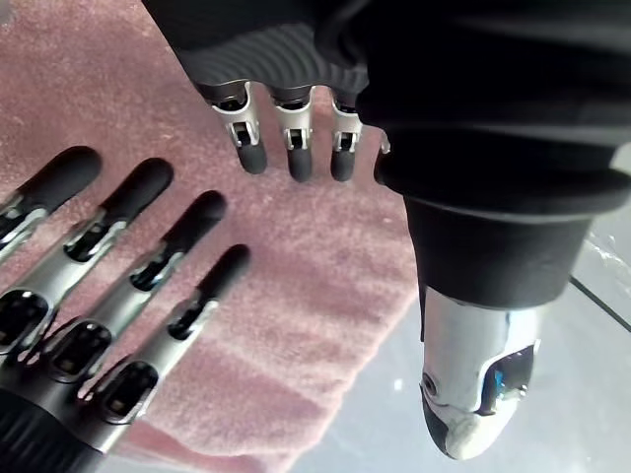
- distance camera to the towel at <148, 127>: 7 in
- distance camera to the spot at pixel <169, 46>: 7 in
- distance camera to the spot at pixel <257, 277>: 8 in
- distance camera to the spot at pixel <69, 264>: 5 in
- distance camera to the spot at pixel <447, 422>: 4 in
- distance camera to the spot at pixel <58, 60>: 6 in
